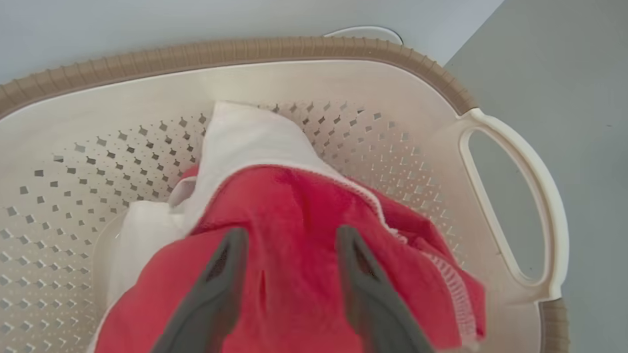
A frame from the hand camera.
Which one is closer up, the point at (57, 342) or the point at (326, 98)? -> the point at (57, 342)
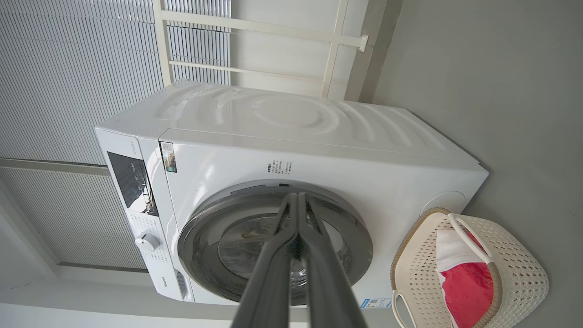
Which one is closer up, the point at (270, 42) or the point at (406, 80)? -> the point at (406, 80)
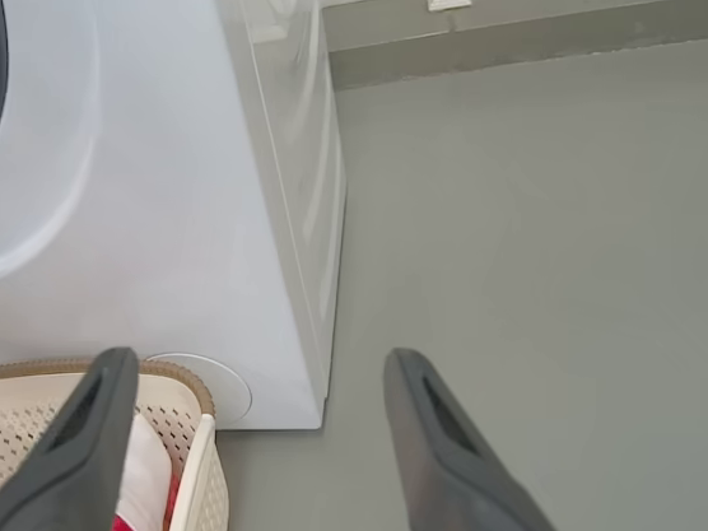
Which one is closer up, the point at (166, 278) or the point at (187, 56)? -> the point at (187, 56)
